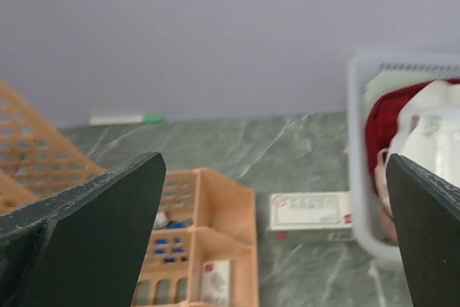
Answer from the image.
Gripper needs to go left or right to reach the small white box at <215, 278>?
To line up with the small white box at <215, 278>, the gripper must shift left.
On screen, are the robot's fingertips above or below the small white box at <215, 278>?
In the photo, the robot's fingertips are above the small white box at <215, 278>.
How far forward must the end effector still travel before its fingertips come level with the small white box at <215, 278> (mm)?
The remaining forward travel before the fingers are even with the small white box at <215, 278> is 58 mm.
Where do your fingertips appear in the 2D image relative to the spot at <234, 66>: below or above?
In the 2D image, the fingertips are below the spot at <234, 66>.
